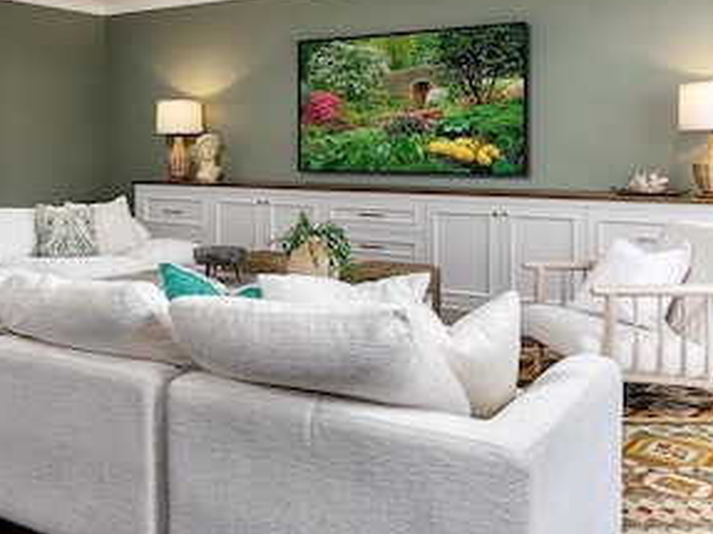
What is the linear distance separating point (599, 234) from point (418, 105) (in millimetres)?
1670

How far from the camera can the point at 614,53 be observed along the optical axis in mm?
6289

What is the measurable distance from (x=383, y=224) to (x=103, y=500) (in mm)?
4433

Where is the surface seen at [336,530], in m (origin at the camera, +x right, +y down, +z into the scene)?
(-0.05, 0.57, 2.11)

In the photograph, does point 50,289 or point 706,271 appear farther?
point 706,271

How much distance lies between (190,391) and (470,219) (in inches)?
169

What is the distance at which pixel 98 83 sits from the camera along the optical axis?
329 inches

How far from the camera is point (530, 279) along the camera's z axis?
6.26 metres

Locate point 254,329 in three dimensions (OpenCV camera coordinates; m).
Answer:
(-0.23, 0.14, 2.16)

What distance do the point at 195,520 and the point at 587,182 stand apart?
15.2ft

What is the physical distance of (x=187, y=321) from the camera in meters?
2.26

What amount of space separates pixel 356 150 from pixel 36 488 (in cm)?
488

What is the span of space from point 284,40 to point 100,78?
6.27ft

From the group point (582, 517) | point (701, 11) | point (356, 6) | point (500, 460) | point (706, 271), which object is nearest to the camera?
point (500, 460)

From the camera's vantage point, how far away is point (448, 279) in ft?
21.3

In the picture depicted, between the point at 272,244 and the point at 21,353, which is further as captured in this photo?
the point at 272,244

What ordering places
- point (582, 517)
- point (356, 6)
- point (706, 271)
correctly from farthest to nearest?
point (356, 6), point (706, 271), point (582, 517)

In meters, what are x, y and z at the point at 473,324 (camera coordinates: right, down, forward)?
(0.27, 0.14, 2.37)

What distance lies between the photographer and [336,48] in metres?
7.23

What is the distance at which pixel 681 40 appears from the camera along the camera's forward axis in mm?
6084

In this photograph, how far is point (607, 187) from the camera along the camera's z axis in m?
6.34

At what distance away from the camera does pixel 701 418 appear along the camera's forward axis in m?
4.25
